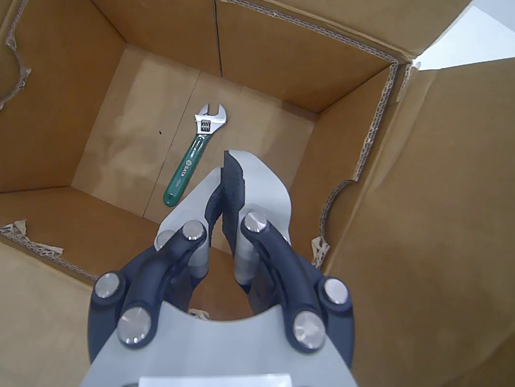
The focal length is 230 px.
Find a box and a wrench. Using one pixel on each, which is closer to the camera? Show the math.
Box: pixel (264, 44), depth ≈ 20.3 cm
Wrench: pixel (194, 153), depth ≈ 31.0 cm
Depths: 20.3 < 31.0
Answer: box
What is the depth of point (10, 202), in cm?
20.7
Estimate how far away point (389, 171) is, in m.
0.15
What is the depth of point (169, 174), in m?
0.32
